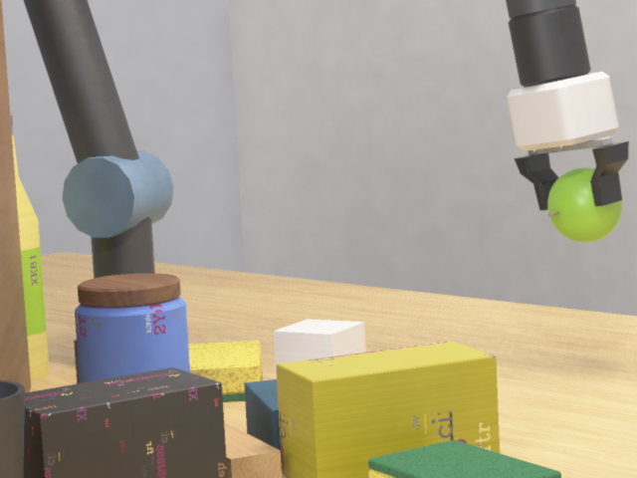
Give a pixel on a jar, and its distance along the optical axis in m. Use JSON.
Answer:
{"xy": [130, 326], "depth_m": 1.194}

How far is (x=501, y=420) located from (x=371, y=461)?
225 millimetres

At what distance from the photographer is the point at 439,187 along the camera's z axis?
13.293 ft

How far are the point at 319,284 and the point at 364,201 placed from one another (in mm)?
2452

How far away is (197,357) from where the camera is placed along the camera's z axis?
51.89 inches

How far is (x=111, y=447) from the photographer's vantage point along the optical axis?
0.94 metres

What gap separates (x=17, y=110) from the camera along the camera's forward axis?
436.6 cm

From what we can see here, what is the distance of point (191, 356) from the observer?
1324mm

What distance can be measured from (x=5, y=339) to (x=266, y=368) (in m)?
0.28

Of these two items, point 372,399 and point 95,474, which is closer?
point 95,474

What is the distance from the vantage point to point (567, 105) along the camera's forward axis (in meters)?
1.26

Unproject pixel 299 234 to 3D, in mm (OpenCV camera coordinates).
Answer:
(-55, -13, 4580)

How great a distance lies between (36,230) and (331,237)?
3058mm

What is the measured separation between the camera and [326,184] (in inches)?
174.89

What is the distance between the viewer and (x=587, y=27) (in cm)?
357.2

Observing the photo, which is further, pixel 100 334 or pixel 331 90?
pixel 331 90

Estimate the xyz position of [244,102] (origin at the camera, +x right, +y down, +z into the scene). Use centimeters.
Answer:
(-21.8, -40.3, 473.0)

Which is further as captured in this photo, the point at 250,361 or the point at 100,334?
the point at 250,361
